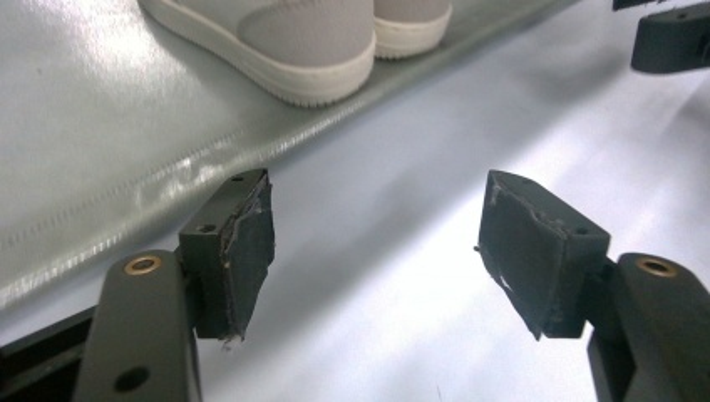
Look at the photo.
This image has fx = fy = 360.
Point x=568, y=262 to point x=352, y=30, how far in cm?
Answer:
13.1 cm
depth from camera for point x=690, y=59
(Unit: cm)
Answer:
14.2 cm
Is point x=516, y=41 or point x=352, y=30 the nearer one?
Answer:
Point x=352, y=30
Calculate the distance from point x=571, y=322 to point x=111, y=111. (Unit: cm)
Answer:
19.1 cm
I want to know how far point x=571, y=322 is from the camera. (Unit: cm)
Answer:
7.6 cm
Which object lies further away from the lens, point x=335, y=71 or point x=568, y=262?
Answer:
Point x=335, y=71
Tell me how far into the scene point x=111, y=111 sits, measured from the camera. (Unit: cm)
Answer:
16.3 cm
